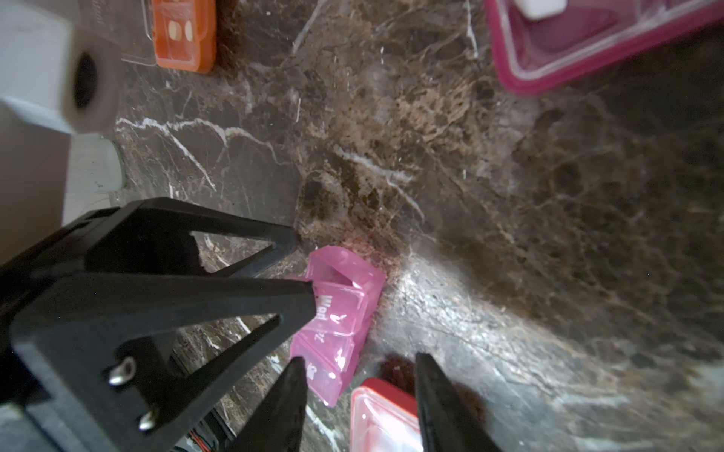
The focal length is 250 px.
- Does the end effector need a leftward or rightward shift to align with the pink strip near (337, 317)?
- Left.
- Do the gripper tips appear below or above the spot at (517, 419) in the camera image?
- Above.
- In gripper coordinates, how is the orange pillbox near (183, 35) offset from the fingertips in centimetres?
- 12.9 cm to the left / 12.0 cm up / 15.4 cm forward.
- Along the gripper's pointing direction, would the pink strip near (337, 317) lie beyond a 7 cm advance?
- No.
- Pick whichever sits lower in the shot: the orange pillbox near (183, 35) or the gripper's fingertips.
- The gripper's fingertips.
